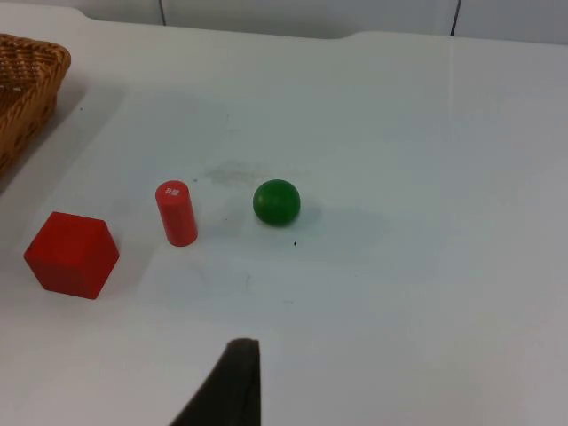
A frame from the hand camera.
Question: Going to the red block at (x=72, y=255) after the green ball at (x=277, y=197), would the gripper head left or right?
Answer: left

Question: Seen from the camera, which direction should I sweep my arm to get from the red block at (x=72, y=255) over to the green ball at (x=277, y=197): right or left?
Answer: right

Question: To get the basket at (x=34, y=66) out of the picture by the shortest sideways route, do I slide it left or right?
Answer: left

